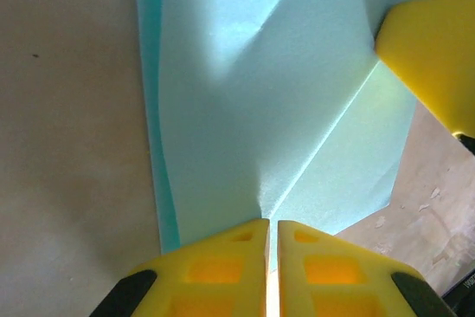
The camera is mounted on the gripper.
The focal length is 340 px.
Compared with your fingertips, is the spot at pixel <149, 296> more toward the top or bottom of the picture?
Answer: Bottom.
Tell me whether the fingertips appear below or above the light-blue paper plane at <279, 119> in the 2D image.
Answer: Below.
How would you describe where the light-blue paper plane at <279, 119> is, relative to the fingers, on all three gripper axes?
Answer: Right 0.1 centimetres, then up 3.2 centimetres, then forward 0.8 centimetres.
